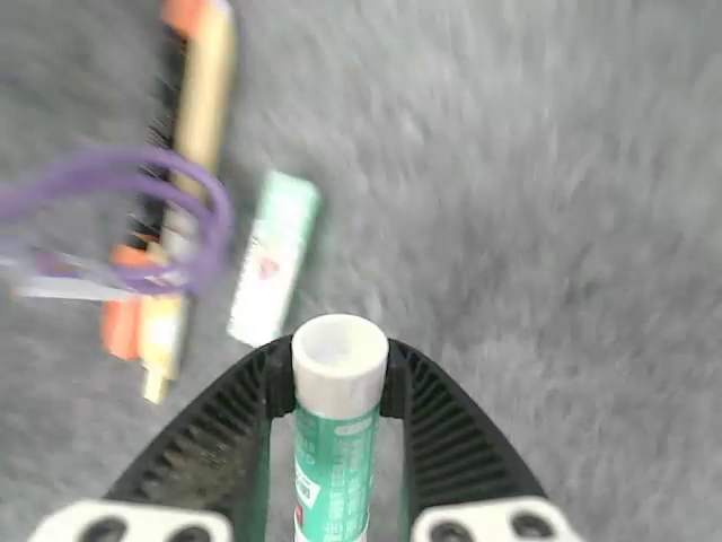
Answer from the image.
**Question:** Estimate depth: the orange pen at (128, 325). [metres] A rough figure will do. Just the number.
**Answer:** 0.19

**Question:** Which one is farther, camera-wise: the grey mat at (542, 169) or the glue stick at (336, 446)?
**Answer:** grey mat

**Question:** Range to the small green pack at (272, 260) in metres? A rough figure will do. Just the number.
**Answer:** 0.18

